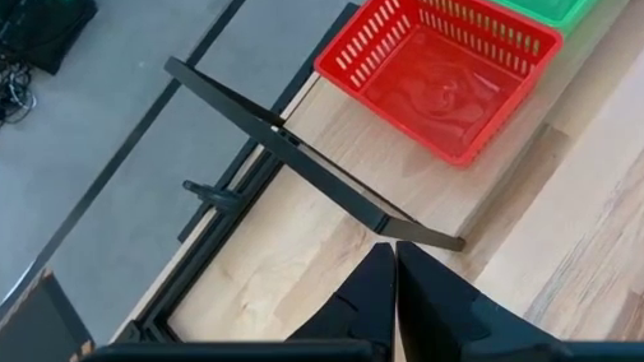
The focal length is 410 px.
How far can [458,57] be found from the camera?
0.358 m

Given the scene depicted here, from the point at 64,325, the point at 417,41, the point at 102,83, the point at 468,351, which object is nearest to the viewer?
the point at 468,351

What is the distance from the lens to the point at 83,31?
7.861 ft

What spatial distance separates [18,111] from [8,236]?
0.738 metres

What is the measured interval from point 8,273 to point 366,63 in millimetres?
2281

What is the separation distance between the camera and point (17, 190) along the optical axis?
2.184 metres

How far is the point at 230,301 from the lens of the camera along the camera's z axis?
1.392 feet

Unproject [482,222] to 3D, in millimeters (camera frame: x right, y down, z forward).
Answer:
(138, 35, 343)

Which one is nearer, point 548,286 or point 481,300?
point 481,300

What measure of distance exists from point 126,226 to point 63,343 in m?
0.524

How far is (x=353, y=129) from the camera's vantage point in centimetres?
37.4

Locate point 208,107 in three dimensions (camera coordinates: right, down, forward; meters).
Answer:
(-0.472, -0.308, 1.783)

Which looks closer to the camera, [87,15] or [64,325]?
[64,325]

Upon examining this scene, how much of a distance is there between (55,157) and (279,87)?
4.197 ft

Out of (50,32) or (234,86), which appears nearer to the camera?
(234,86)

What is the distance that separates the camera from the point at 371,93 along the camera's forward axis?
1.228ft

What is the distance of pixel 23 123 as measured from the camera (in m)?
2.354

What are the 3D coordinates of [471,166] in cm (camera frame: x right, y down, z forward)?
(12.0, -1.2, 32.2)

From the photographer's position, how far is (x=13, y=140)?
234.2cm

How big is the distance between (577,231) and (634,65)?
15.2 centimetres

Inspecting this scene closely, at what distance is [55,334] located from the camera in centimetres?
175.3

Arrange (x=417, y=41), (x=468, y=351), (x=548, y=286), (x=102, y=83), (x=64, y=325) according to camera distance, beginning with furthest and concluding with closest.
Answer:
1. (x=102, y=83)
2. (x=64, y=325)
3. (x=417, y=41)
4. (x=548, y=286)
5. (x=468, y=351)

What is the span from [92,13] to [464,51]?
259.7 cm
